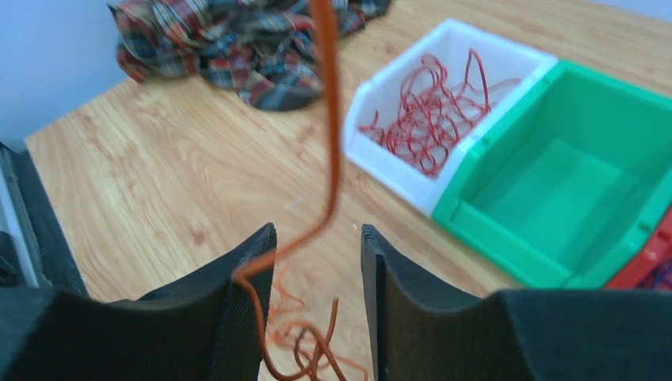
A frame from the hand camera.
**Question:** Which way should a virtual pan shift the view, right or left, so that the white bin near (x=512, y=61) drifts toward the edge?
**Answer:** left

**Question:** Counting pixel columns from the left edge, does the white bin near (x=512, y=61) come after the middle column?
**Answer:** yes

